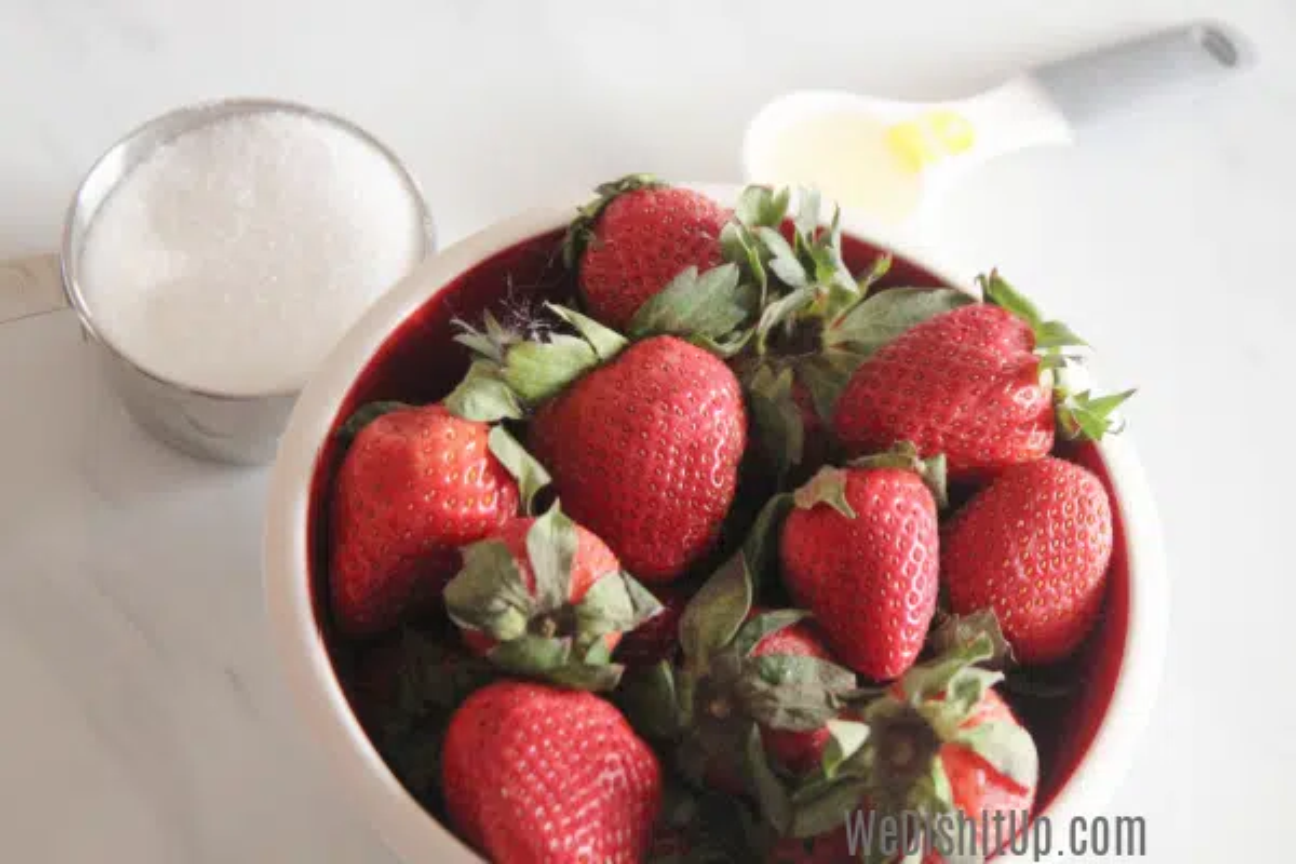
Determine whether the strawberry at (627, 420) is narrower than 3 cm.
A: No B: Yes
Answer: A
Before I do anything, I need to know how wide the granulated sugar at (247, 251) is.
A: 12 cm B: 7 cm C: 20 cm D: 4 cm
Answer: B
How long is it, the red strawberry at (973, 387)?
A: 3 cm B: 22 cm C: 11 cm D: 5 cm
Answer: D
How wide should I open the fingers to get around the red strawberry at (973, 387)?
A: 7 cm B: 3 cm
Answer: B
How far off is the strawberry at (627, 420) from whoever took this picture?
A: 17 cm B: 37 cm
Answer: B
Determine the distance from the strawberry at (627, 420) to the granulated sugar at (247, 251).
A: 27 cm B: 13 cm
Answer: B
